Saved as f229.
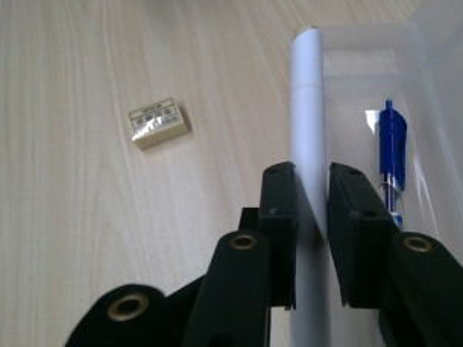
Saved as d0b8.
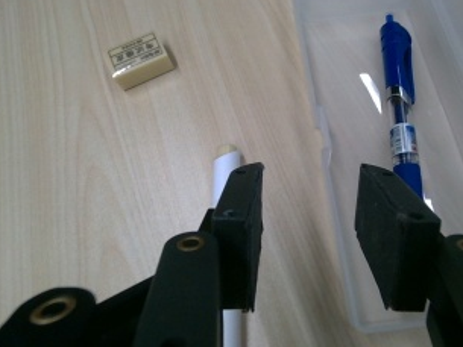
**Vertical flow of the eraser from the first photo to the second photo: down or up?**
up

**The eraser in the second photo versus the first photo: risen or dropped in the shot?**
risen

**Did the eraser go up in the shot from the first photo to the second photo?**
yes

